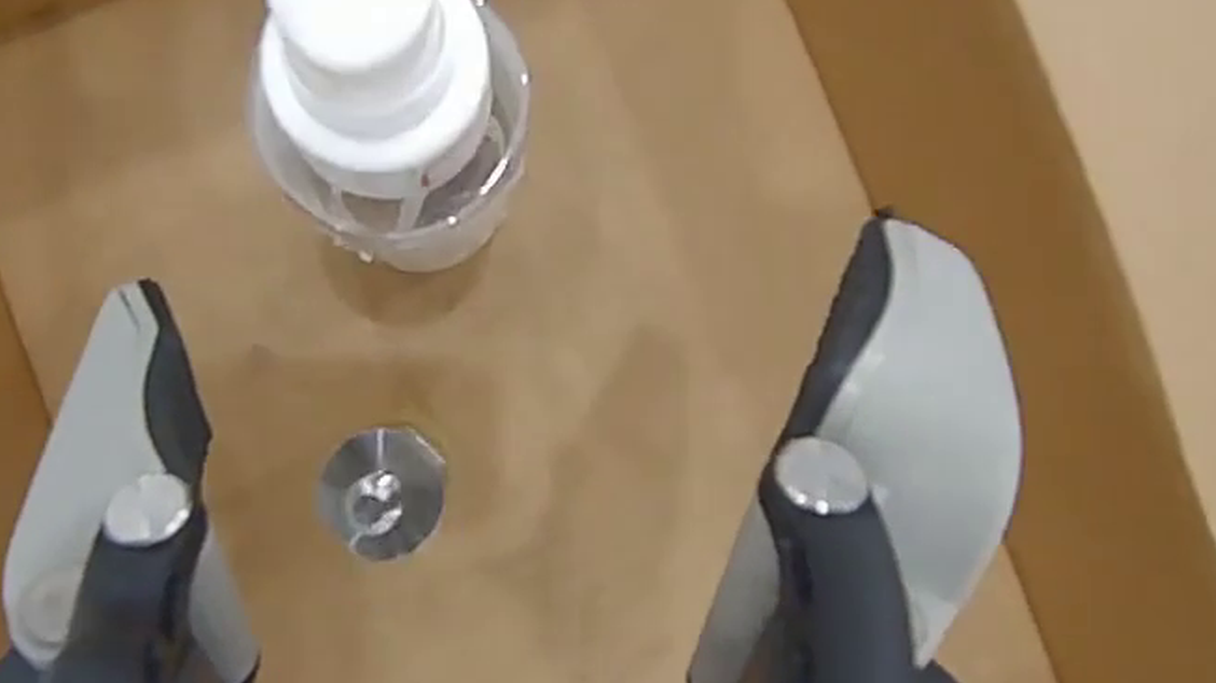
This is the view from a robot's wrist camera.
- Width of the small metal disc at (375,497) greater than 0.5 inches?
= yes
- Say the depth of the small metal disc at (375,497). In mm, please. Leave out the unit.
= 210
